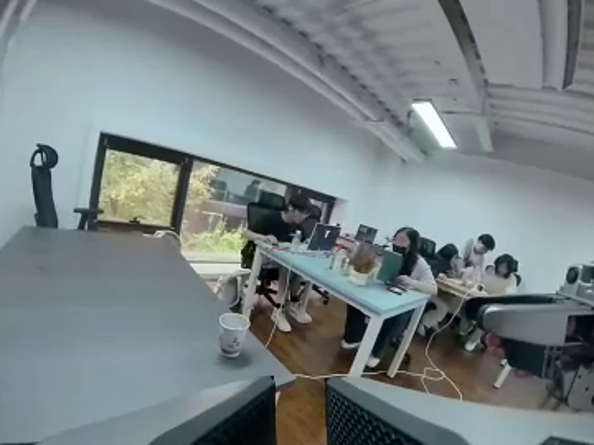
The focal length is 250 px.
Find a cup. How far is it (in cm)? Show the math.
Position in the image: (233, 325)
Edges: (234, 313), (234, 356)
Apparent size = 356 - 313 = 43 px
Real size: about 10.4 cm
Distance = focal length * real size / apparent size = 250 * 10.4 / 43 = 60.5 cm
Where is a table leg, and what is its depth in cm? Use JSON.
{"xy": [406, 340], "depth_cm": 181.0}
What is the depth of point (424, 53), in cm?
200.5
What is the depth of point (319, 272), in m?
1.54
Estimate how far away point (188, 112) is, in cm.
207.4
